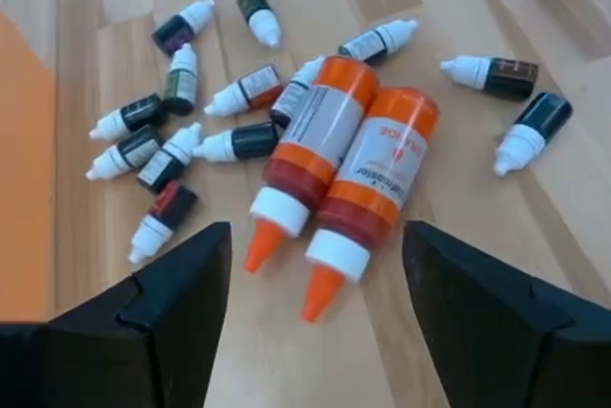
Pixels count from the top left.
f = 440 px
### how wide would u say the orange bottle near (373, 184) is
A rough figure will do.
3 cm

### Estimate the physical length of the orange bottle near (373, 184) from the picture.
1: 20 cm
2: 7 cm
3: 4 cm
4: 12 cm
4

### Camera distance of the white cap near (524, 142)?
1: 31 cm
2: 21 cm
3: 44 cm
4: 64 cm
2

